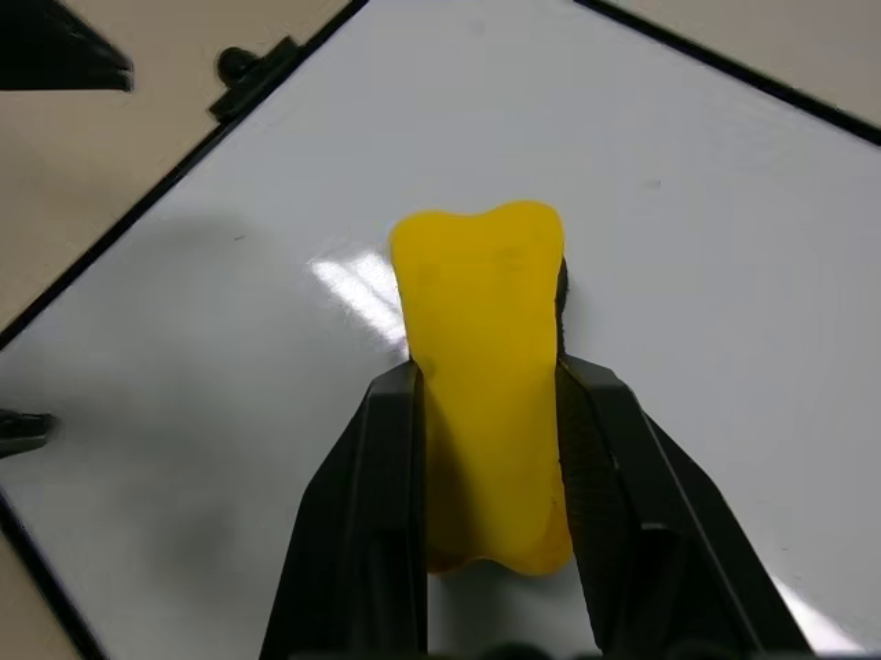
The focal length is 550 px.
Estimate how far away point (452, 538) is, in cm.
9.4
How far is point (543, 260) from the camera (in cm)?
10.5
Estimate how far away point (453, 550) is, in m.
0.094
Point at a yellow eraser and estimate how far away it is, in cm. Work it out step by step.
Location: (475, 274)
Endpoints: (476, 215), (485, 557)
Size in pixels = √((485 - 476)² + (557 - 215)²) = 342 px
True size ≈ 6.5 cm
Depth = focal length · true size / size in pixels = 550 · 6.5 / 342 = 10.5 cm
